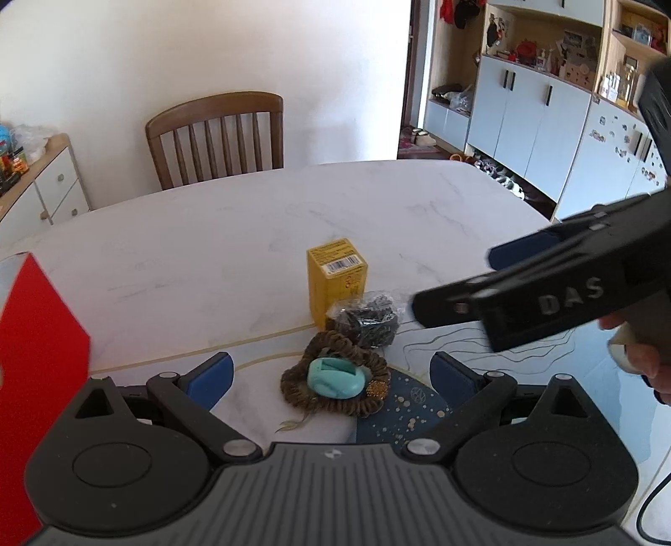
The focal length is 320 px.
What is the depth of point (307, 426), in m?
0.194
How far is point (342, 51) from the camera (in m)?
0.909
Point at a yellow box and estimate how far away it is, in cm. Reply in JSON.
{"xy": [336, 277], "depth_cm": 20.1}
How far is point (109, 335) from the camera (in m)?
0.235
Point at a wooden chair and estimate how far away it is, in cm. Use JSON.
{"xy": [225, 106], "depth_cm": 84.4}
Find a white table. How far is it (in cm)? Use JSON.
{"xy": [210, 240], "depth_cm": 33.4}
